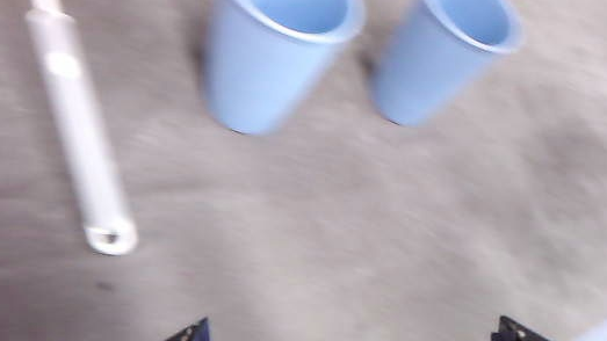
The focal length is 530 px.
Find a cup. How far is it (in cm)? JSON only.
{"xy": [406, 79], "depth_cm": 41.4}
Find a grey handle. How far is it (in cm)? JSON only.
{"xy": [109, 229], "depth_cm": 29.8}
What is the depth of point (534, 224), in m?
0.47
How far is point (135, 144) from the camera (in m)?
0.34
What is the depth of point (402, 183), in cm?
42.0
